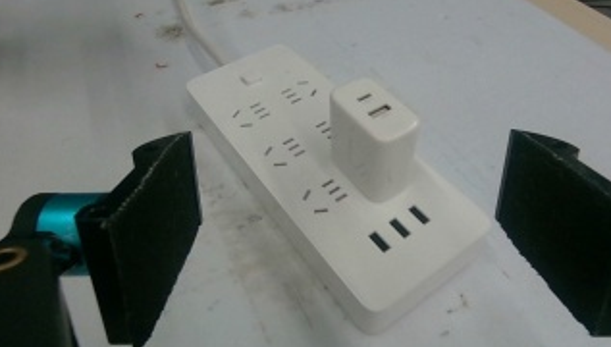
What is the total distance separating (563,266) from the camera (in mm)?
88

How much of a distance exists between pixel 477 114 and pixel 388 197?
13.2 cm

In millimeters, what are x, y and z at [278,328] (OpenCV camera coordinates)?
(-14, 80, 215)

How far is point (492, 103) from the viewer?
31.8 centimetres

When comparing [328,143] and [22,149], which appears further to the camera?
[22,149]

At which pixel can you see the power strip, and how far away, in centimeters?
(332, 182), 23.9 centimeters

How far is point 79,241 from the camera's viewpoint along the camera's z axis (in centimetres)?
7.3

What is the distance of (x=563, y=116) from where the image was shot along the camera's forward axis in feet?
0.996

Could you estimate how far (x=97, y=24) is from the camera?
0.424 m

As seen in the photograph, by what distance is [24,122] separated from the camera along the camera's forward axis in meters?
0.333

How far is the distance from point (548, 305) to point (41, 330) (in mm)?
232

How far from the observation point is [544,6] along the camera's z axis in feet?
1.343

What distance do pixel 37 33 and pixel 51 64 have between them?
62 millimetres

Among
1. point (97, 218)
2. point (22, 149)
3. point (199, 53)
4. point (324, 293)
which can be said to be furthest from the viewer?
point (199, 53)

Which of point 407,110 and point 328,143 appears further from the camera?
point 328,143

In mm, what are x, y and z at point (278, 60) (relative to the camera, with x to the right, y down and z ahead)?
(-20, -85, 317)

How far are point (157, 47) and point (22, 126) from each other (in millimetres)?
131

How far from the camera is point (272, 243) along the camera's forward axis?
0.815 ft
